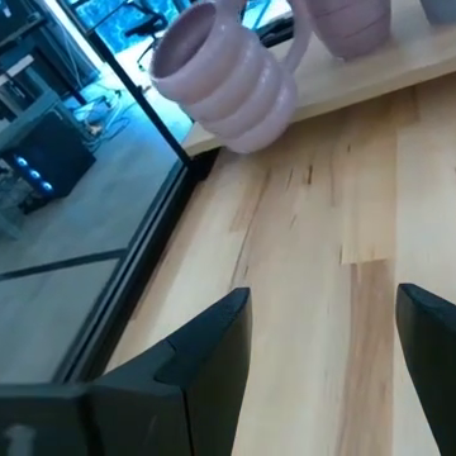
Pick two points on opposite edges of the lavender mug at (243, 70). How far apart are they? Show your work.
Real size ~ 12.0 cm
Edge pixels: (154, 52), (294, 81)
Size in the image = sqrt((294 - 154)**2 + (81 - 52)**2) = 143 px
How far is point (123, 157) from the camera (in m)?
3.052
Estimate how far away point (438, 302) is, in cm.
9.3
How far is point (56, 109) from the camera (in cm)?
308.5
